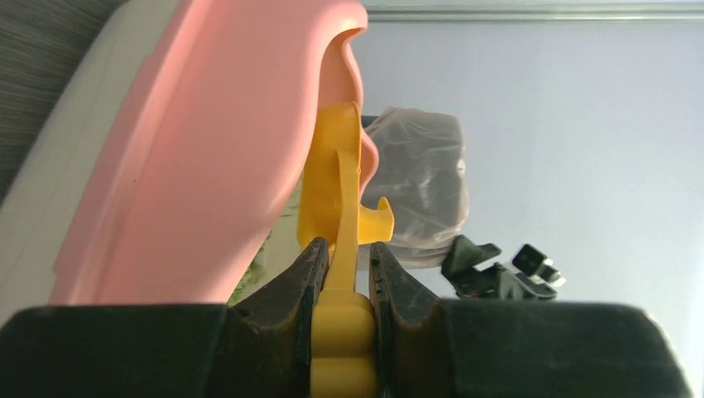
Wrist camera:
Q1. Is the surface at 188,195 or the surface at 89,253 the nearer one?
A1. The surface at 89,253.

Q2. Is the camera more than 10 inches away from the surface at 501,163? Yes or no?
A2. Yes.

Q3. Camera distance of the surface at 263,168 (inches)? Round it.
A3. Roughly 6 inches.

